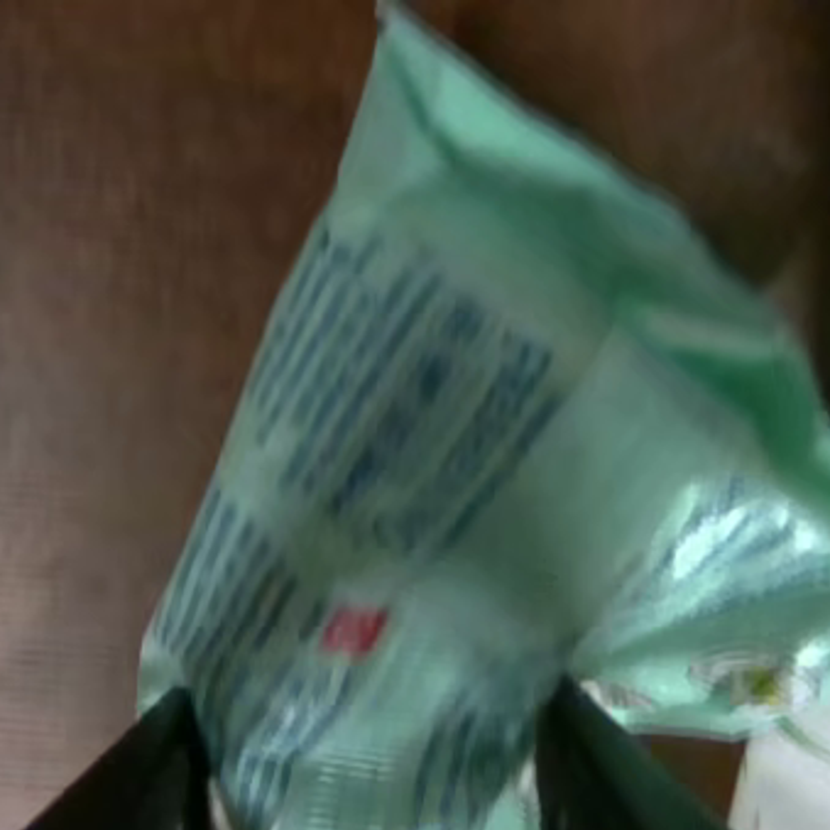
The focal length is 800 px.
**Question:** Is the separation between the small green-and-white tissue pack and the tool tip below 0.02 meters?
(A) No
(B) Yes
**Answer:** (A)

